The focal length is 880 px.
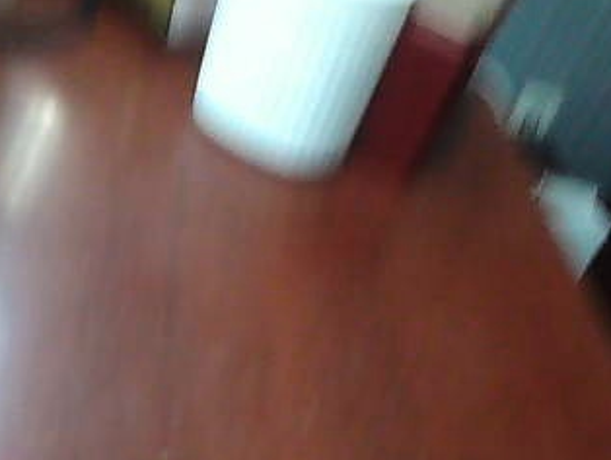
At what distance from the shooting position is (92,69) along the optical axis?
0.438 metres

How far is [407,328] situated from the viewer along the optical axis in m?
0.354

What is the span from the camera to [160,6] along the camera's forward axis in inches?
19.75

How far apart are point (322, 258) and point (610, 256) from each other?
1.521 metres

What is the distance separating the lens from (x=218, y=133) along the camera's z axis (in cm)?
42.9

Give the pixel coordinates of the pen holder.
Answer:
[298, 39]

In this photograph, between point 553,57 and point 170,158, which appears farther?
point 553,57

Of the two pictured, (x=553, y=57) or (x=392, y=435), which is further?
(x=553, y=57)

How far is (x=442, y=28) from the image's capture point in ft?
1.414

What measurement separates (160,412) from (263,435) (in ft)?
0.112

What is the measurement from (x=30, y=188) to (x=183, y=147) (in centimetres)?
8.6

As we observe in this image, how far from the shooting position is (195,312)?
1.037 ft

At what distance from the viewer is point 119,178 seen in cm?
37.1

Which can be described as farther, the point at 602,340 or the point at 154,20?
the point at 154,20

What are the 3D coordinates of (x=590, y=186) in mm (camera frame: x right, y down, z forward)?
(578, -85, 1867)

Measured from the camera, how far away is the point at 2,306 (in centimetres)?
28.5

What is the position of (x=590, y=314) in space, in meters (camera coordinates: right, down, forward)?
(0.130, 0.039, 0.414)

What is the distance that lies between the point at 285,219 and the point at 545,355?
0.124 metres
